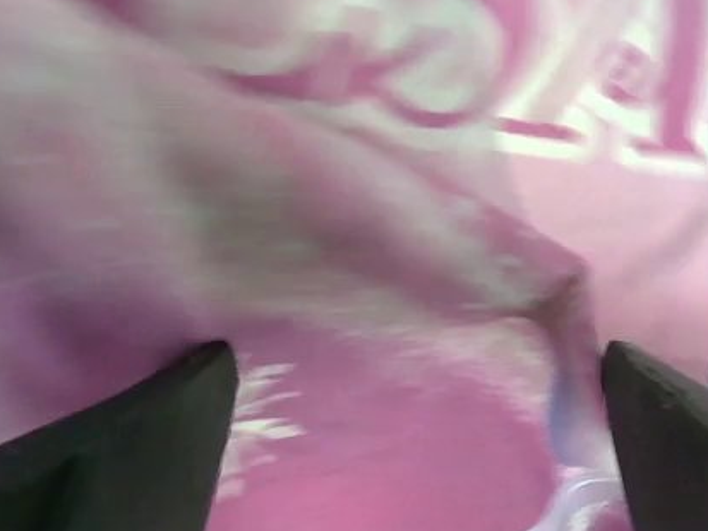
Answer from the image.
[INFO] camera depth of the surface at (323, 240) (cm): 14.7
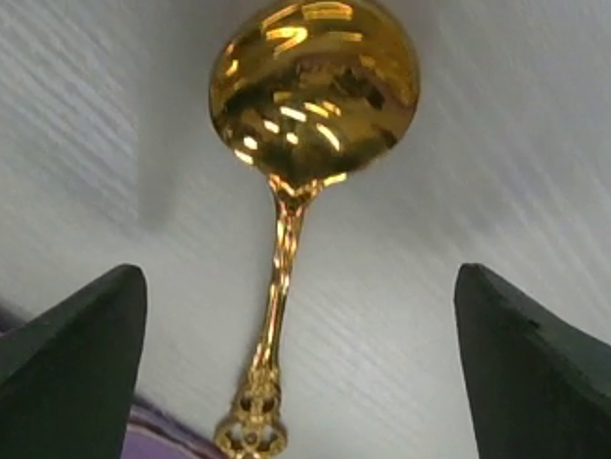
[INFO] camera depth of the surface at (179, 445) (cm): 20.9
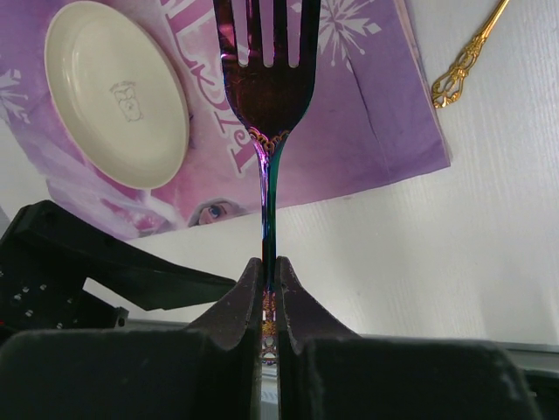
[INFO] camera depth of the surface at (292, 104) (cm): 12.6
